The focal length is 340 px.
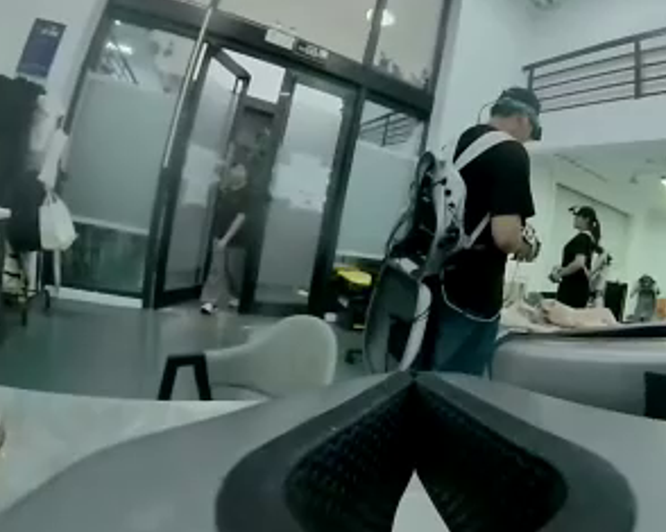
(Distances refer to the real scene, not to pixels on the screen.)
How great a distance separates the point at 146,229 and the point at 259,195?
104.4cm

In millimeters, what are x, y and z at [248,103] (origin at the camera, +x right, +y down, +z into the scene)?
(-835, -1478, 2982)

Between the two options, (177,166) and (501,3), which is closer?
(177,166)

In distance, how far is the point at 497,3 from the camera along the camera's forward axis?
332.2cm

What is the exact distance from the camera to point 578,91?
2953 millimetres

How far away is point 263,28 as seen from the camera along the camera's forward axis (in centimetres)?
278.4

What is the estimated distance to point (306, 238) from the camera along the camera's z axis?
135.50 inches

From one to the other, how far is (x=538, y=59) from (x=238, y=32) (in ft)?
12.37

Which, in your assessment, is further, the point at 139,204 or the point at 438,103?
the point at 438,103

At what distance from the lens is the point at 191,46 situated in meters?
2.67

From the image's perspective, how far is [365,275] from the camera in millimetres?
3532

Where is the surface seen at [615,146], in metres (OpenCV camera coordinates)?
(2.847, -1.157, 2.601)

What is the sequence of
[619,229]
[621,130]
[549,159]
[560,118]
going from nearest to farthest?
[621,130]
[560,118]
[549,159]
[619,229]

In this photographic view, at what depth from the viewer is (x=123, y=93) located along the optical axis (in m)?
2.58

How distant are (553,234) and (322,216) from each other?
11.604ft

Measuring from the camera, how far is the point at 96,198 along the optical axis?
271.1 centimetres

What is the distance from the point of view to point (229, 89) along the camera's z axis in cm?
289.8

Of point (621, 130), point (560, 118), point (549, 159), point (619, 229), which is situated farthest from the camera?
point (619, 229)

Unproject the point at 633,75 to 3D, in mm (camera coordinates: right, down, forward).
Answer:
(3046, -1900, 2322)

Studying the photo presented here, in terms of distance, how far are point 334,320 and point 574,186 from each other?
163.71 inches

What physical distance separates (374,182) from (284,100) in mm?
1265

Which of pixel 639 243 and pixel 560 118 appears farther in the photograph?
pixel 639 243

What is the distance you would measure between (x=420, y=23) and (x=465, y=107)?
1243 mm
